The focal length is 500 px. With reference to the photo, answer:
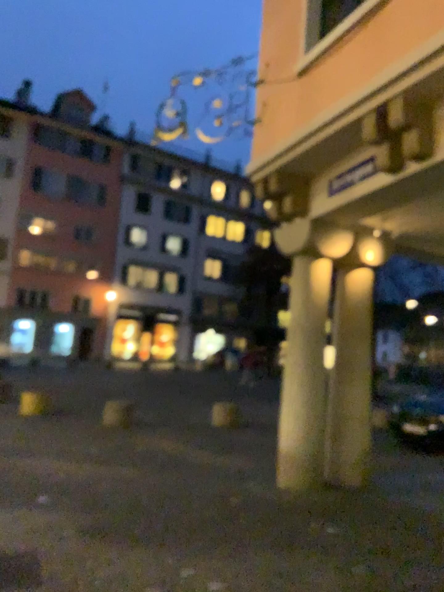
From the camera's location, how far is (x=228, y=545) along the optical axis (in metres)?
3.54

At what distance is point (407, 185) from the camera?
14.4 feet

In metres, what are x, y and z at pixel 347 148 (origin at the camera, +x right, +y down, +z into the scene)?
(1.19, -1.34, 4.78)

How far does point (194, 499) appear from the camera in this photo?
454 cm

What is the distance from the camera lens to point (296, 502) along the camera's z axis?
16.0ft

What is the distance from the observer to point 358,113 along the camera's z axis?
13.8 feet

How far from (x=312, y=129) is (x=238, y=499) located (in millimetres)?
3598

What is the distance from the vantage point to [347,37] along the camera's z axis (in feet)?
15.1

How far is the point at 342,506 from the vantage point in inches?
194

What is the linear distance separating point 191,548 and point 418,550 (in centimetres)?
178

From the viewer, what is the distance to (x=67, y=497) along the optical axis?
14.4 feet

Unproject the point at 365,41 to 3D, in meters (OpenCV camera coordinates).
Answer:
(1.24, -2.13, 4.33)

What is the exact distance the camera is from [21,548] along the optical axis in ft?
10.9

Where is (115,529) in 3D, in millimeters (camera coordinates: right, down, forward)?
(-775, 1763, 3703)
